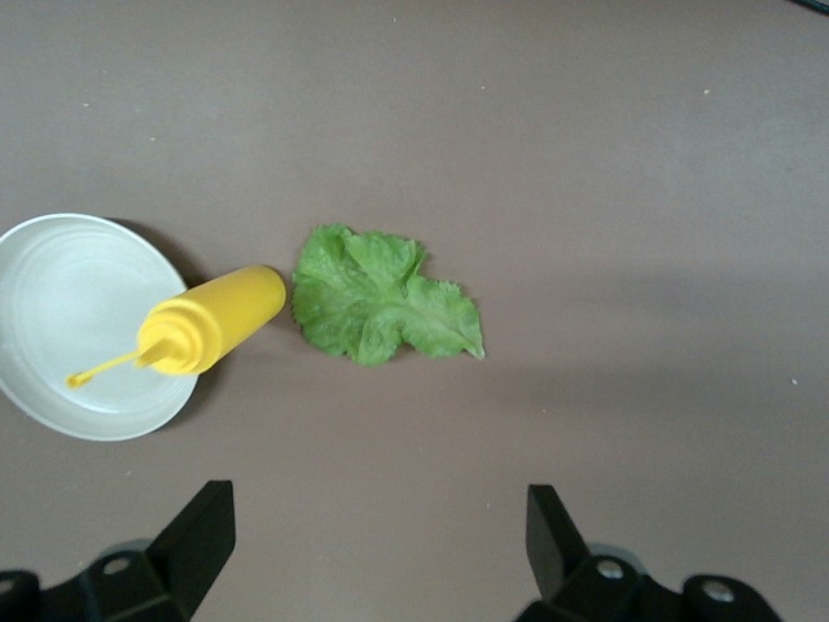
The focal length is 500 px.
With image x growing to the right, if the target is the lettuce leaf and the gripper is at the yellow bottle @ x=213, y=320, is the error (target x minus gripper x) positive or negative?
positive

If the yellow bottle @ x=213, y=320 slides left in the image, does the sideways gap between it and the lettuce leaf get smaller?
no

